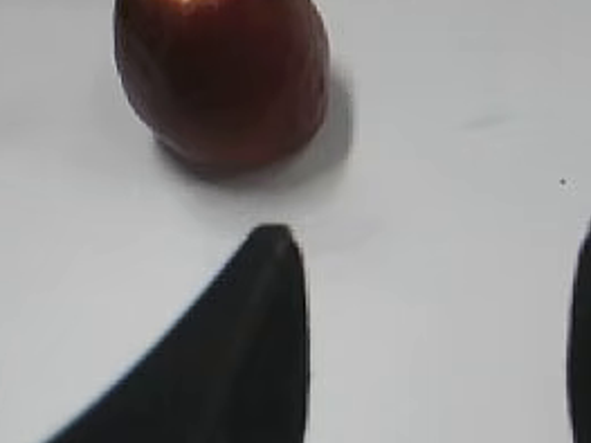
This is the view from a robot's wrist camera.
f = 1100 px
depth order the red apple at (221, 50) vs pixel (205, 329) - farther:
the red apple at (221, 50)
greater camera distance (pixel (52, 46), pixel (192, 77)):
pixel (52, 46)
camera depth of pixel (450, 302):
0.33 meters
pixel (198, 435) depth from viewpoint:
0.08 meters
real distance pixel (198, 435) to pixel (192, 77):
0.25 meters
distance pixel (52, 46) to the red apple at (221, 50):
0.12 meters
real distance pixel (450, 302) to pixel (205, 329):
0.24 meters
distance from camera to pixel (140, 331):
0.35 meters
